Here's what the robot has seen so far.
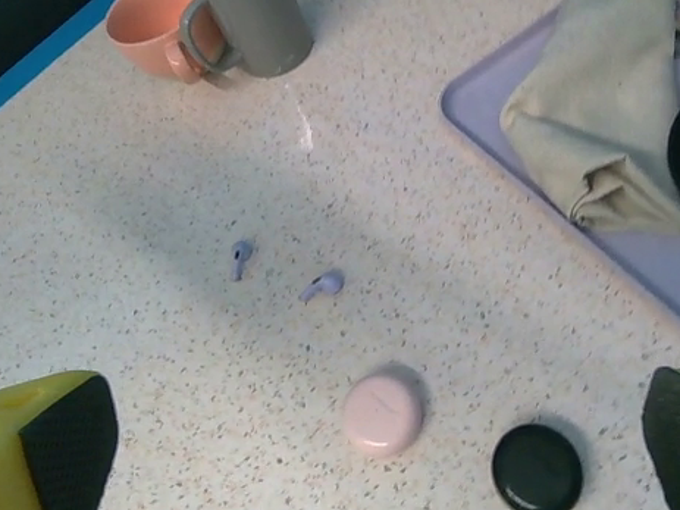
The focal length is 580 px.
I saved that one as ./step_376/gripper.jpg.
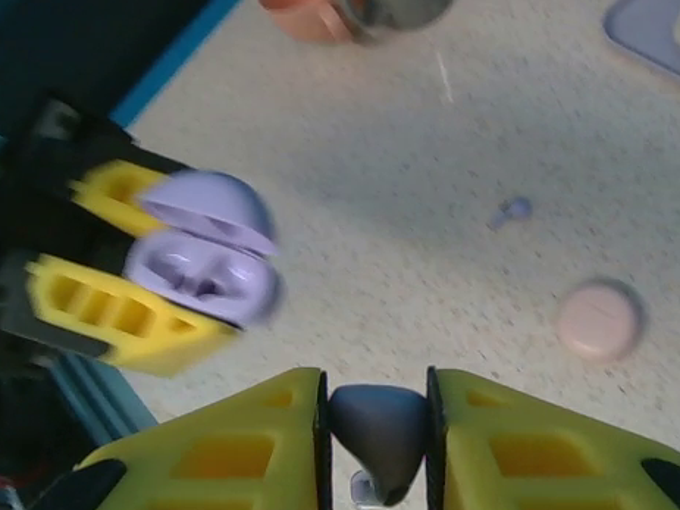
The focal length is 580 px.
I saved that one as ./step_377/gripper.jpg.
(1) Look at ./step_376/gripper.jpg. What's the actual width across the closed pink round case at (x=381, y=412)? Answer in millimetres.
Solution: 48
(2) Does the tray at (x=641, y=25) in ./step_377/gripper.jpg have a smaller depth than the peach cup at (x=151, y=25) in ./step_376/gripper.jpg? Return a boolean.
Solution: True
